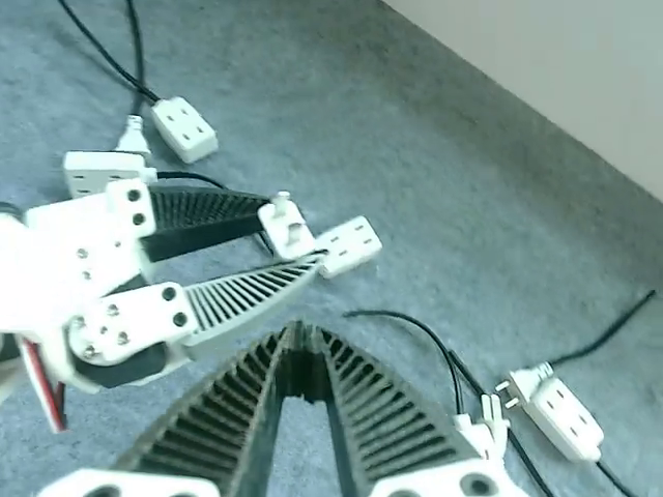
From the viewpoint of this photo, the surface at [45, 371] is 14.3cm away.
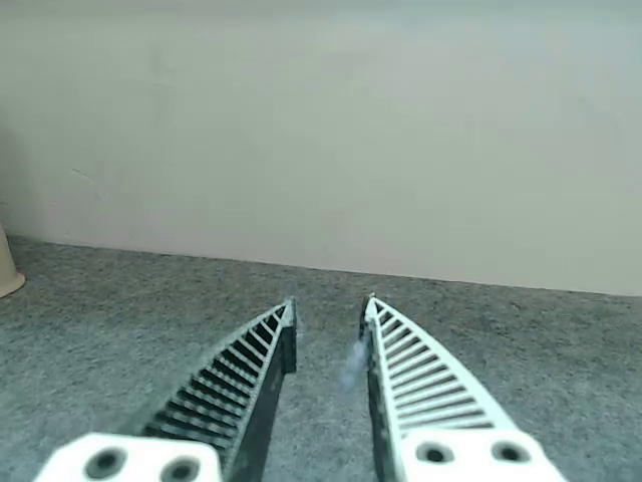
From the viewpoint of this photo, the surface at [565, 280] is 36.1cm away.
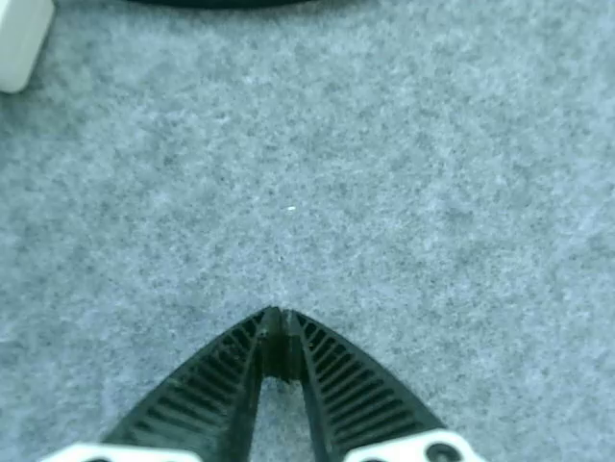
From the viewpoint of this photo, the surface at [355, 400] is 8.8cm away.
